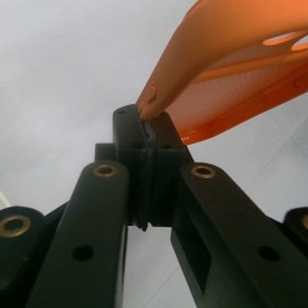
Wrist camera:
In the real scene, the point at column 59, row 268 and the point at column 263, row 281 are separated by four centimetres, point to point.
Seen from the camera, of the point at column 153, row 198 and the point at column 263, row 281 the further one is the point at column 153, row 198.
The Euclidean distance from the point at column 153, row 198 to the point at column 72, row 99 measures twenty-two centimetres.
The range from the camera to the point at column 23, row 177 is twenty-four centimetres.
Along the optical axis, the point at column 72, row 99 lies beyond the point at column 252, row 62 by seventeen centimetres.
